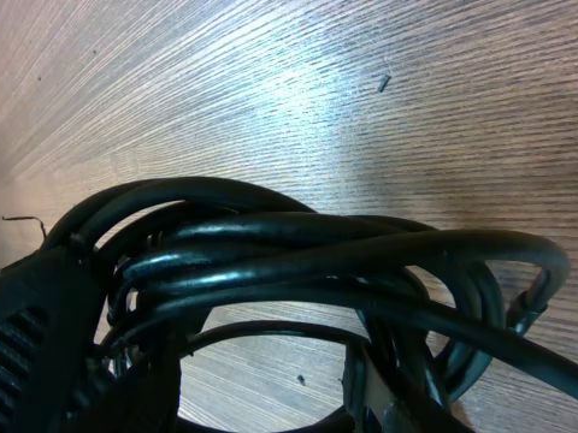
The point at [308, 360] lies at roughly 22.0 centimeters from the camera.
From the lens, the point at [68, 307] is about 9.2 centimeters away.
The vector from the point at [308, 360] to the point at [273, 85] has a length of 14.8 centimeters.
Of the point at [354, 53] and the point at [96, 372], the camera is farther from the point at [354, 53].
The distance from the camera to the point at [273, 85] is 18.5 centimeters.
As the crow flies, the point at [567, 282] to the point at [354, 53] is 11.0 centimeters.
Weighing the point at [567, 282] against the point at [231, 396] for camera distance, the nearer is the point at [567, 282].
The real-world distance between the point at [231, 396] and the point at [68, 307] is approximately 22.4 centimeters.
